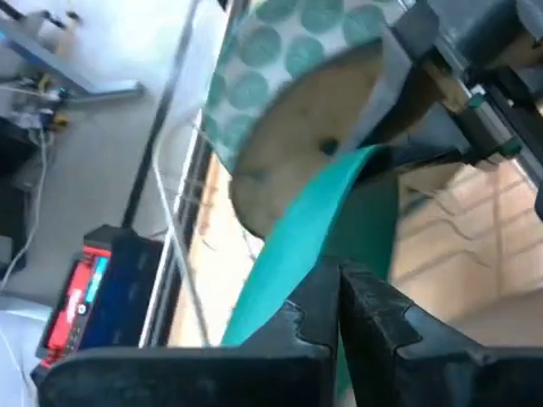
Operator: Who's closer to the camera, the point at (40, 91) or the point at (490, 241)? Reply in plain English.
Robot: Pretty sure it's the point at (490, 241).
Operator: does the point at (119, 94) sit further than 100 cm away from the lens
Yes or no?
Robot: Yes.
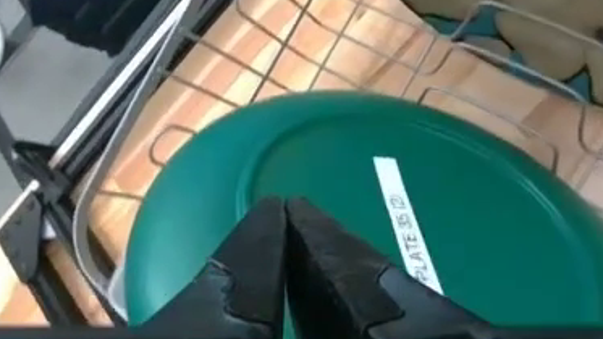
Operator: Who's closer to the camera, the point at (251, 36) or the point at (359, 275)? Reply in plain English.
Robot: Pretty sure it's the point at (359, 275).
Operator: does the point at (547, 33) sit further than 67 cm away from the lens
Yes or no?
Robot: No.
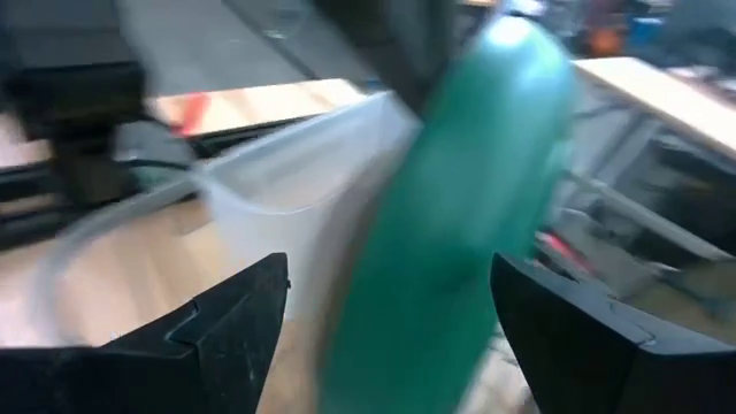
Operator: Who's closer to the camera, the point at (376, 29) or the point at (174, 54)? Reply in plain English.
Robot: Pretty sure it's the point at (376, 29).
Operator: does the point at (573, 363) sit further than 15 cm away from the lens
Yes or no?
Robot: No.
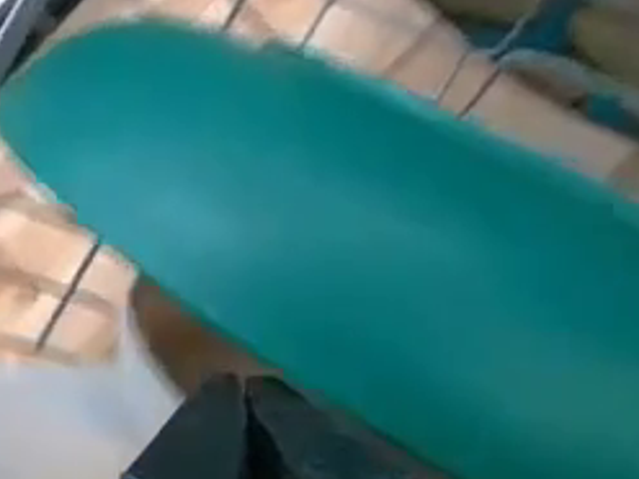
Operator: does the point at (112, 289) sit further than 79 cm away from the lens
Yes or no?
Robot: No.
